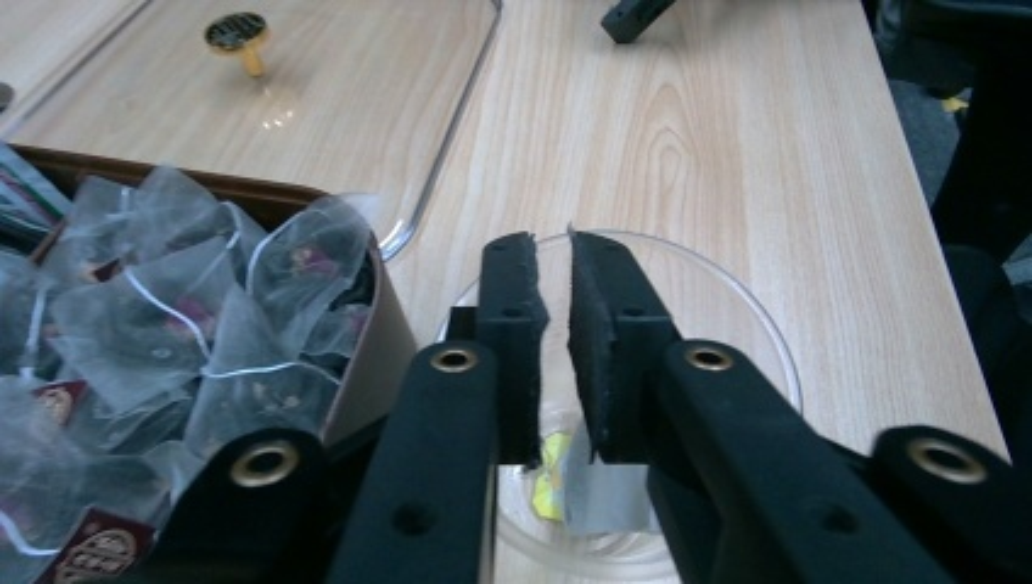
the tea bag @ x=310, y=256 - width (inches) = 1.5
